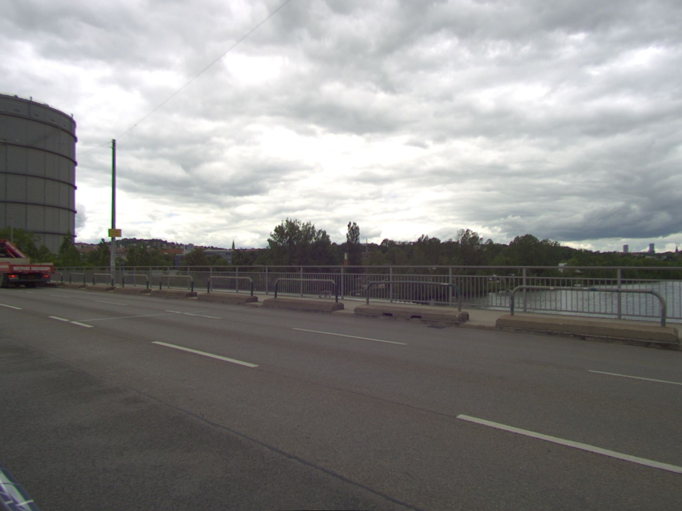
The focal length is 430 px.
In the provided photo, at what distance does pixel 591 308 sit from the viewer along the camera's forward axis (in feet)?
37.4

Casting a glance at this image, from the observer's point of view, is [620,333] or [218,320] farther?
[218,320]

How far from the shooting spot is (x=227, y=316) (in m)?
11.9

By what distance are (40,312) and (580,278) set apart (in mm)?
15142

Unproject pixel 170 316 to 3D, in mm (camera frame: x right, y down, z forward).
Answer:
(-4856, 1687, 11967)

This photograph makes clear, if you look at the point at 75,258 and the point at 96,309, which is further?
the point at 75,258

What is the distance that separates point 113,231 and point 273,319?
25817 mm

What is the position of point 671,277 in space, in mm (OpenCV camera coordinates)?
(7837, 516, 10363)

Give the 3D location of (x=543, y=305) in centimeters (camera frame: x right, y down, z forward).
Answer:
(570, 137, 1217)

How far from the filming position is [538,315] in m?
11.0

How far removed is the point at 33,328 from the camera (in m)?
9.23

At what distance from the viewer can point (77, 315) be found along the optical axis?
11811 millimetres

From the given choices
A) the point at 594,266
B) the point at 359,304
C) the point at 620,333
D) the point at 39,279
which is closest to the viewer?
the point at 620,333

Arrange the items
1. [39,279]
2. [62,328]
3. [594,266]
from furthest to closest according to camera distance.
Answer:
[39,279] > [594,266] > [62,328]

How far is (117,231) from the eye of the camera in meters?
32.0

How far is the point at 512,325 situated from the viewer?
979 centimetres

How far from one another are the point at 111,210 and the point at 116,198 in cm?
104

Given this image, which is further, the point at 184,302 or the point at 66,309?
the point at 184,302

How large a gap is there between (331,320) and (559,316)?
593 centimetres

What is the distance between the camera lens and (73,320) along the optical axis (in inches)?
407

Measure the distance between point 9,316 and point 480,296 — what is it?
1340cm

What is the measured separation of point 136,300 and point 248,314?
25.1 ft

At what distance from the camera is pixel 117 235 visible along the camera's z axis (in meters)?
32.0
